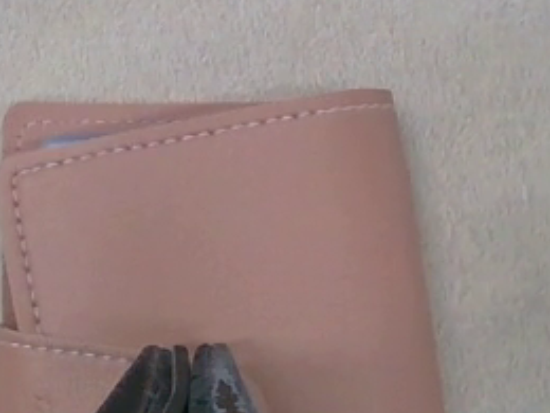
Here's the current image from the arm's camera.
Q1. Which one is closer to the lens, the spot at 204,257 or the spot at 386,9, in this image?
A1. spot at 204,257

Q2. Need depth of the spot at 259,145 from the camera. Measure in cm.
A2. 16.1

Q3. Depth of the spot at 43,92 from the viewer in cm?
A3. 17.1

Q4. How far away does the spot at 227,142 sit from the point where this was shot in cm?
A4. 15.9

Q5. Give me the range from the camera to the spot at 413,261. Measure in cm.
A5. 17.0

Q6. Check: the spot at 457,147 nearer than 40 centimeters to camera? Write 1 for yes and 0 for no.
A6. 1

